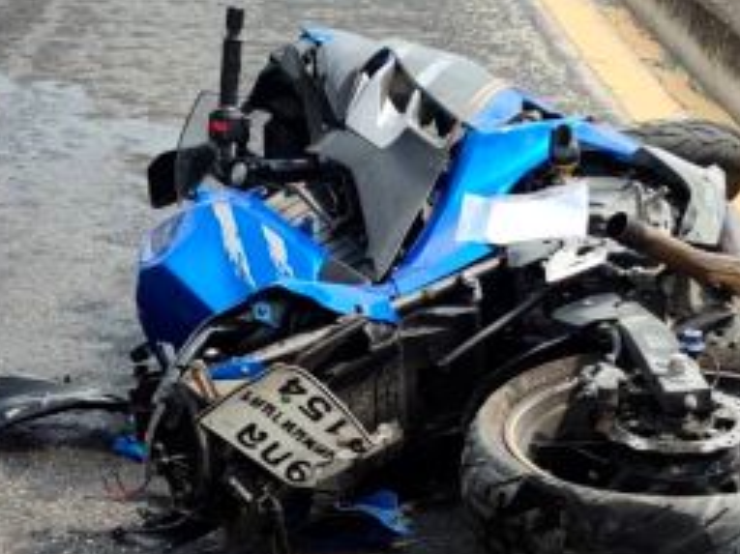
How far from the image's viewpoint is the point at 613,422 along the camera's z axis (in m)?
3.16

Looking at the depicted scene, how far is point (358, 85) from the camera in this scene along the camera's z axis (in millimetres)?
4068

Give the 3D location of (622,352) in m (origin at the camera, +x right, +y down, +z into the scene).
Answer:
(0.43, 0.13, 3.19)

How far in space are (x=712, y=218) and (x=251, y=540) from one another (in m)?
1.22

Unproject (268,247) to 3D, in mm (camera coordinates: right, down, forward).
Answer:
(-196, -56, 3642)

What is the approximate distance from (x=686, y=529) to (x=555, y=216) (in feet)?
2.86

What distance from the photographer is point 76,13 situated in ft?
28.1

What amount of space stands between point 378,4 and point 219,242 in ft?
17.1

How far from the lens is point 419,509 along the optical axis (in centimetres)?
359

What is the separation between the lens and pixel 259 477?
313cm

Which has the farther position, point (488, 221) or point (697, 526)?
point (488, 221)

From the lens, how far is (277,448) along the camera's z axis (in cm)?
309

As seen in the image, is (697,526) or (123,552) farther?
(123,552)

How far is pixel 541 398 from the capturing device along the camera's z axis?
3.30 meters

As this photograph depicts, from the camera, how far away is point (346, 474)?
327 cm

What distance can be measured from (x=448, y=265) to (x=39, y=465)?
939mm

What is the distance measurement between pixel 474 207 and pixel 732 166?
160 cm

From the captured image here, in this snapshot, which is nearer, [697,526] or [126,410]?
[697,526]

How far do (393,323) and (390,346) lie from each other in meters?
0.05

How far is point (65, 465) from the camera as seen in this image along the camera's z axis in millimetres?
3780

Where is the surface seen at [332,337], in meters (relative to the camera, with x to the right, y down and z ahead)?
(-0.07, 0.11, 3.30)
